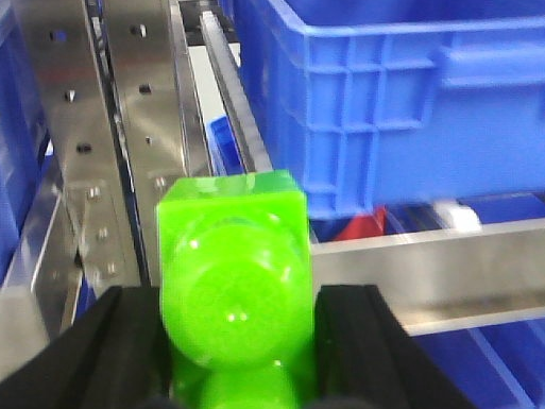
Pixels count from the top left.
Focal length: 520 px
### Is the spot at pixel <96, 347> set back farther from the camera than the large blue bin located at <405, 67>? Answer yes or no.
No.

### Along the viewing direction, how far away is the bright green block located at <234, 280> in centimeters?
9.9 centimetres.

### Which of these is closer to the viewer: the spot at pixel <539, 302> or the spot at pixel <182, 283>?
The spot at pixel <182, 283>.

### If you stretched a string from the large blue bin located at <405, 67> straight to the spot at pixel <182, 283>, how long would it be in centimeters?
33.3 centimetres.

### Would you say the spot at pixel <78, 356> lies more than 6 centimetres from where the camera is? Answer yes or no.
Yes.

